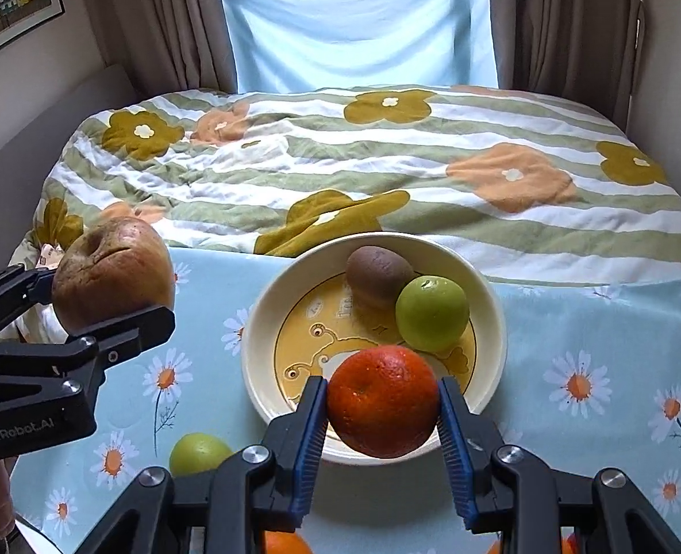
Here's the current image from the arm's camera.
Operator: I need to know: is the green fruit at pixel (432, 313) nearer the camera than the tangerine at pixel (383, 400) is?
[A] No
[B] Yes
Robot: [A] No
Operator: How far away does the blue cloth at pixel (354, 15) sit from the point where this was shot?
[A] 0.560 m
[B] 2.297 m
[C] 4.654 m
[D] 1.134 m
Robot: [D] 1.134 m
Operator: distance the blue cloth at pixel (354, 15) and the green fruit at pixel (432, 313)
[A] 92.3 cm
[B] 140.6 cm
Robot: [B] 140.6 cm
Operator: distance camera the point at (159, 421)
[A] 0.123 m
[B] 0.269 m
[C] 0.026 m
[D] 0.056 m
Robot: [B] 0.269 m
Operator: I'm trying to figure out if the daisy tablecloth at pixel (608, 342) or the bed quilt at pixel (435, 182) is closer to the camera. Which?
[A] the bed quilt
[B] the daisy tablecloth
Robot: [B] the daisy tablecloth
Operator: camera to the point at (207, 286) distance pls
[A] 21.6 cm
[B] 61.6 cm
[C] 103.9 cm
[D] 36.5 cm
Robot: [D] 36.5 cm
